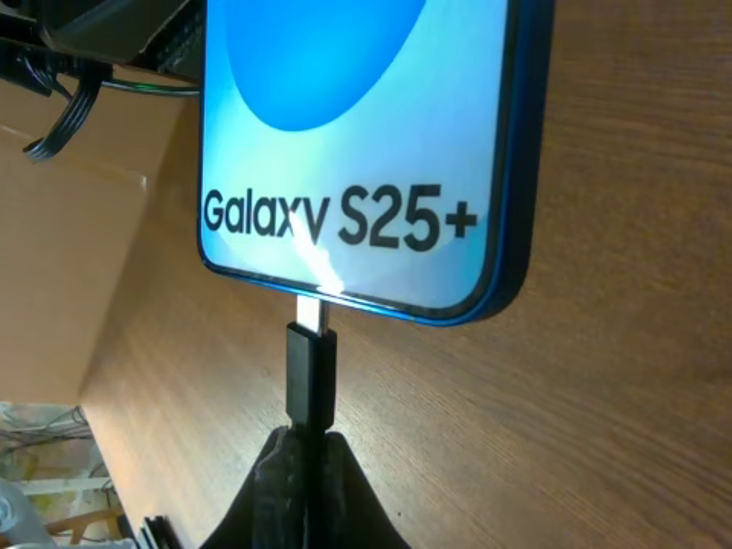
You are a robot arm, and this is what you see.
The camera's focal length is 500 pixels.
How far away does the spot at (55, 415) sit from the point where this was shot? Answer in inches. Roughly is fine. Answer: 90 inches
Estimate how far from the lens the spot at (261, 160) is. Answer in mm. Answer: 92 millimetres
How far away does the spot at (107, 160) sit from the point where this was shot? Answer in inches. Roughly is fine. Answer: 28 inches
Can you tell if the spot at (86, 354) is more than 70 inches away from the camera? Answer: no
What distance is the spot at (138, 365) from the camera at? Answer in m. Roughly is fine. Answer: 0.66 metres
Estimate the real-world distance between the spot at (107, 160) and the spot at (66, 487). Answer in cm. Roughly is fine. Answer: 226 centimetres
